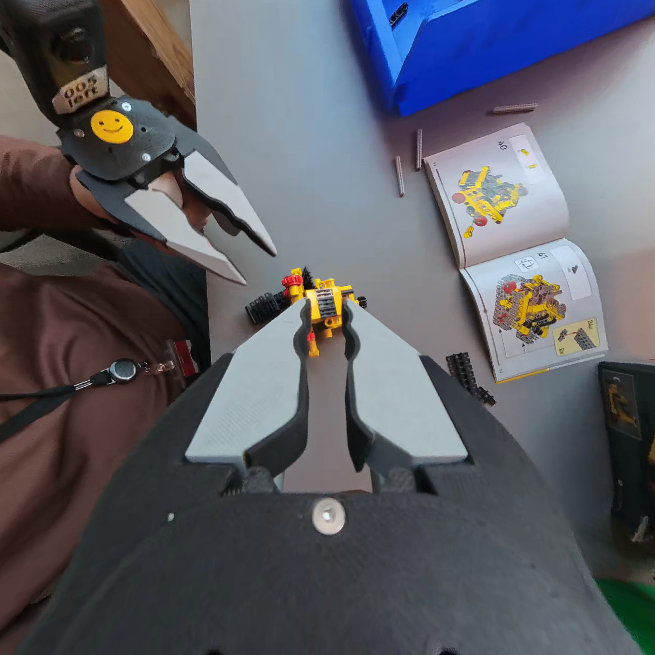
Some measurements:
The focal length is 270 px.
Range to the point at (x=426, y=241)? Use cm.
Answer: It's 28.3 cm away.
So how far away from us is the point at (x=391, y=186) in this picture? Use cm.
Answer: The depth is 28.8 cm.
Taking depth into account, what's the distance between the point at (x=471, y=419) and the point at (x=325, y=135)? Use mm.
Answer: Best guess: 326 mm.
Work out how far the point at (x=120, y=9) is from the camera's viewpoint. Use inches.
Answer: Maybe 26.7 in.
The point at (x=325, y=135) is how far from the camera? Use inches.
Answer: Roughly 11.7 in.
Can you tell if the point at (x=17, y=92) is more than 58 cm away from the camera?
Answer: Yes
